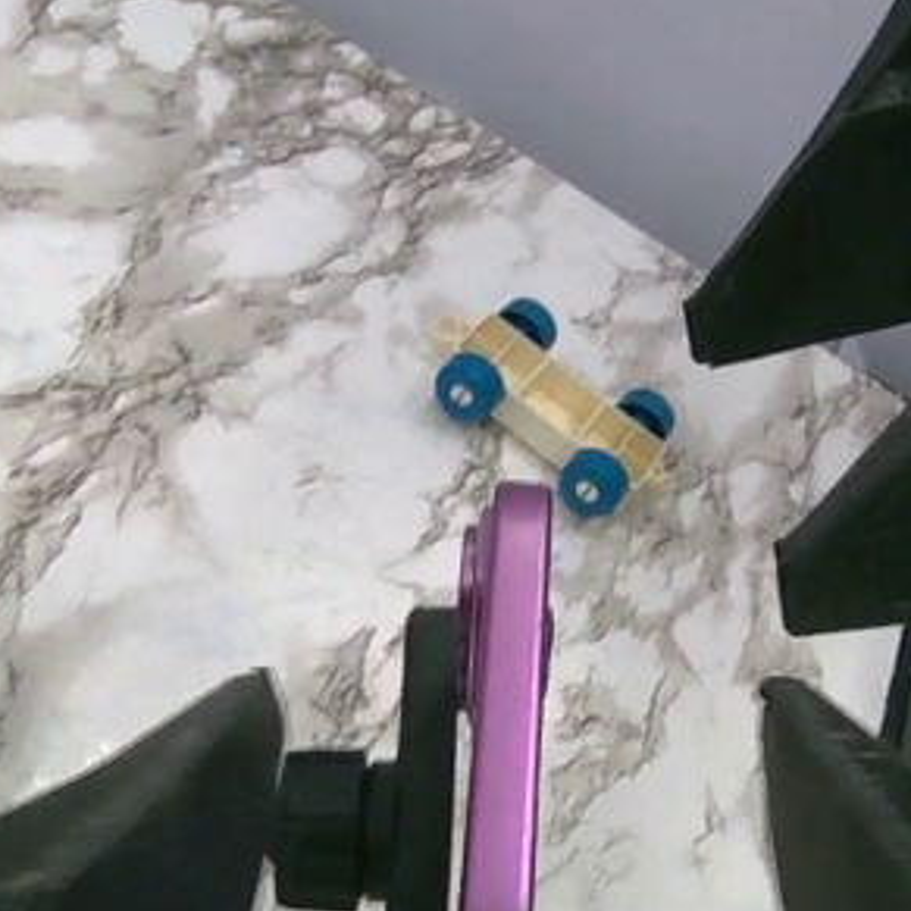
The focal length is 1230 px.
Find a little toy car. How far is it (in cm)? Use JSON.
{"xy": [602, 446], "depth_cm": 50.9}
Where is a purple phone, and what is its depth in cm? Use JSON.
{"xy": [505, 565], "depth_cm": 14.8}
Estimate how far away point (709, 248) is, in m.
0.672
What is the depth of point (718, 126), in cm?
62.6
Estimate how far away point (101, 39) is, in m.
0.545
